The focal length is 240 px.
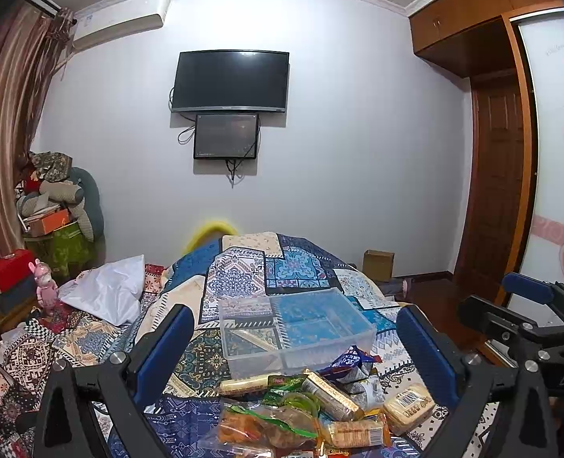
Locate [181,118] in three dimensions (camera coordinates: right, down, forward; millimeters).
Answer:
(-656, -715, 1367)

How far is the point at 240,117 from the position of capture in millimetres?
1351

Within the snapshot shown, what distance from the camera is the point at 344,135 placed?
1.540m

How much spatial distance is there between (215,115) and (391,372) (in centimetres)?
148.7

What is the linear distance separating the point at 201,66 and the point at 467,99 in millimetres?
2291

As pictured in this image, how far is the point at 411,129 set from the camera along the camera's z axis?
1590 mm

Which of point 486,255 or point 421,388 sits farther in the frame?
point 486,255

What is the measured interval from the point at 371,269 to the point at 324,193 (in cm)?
60.4

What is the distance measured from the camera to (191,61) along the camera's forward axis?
3.936ft

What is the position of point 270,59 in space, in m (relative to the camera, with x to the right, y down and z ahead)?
(-0.087, -1.073, 1.275)

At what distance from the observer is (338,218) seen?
169.0 centimetres

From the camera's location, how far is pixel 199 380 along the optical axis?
0.329m

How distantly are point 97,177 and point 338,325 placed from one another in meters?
1.778

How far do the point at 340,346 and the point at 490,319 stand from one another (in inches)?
11.90

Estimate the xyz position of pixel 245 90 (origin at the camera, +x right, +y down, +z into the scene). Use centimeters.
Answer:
(-23.2, -85.3, 131.2)

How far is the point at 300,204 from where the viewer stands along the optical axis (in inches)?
63.95

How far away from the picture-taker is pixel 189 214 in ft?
5.019

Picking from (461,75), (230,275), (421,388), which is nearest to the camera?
(421,388)

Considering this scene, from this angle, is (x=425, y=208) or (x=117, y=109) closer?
(x=117, y=109)

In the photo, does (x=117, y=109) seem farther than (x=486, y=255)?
No

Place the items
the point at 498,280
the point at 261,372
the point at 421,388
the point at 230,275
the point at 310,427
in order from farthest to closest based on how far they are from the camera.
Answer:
1. the point at 498,280
2. the point at 230,275
3. the point at 261,372
4. the point at 421,388
5. the point at 310,427

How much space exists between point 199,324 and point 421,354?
0.495 m

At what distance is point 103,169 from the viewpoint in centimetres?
134.2
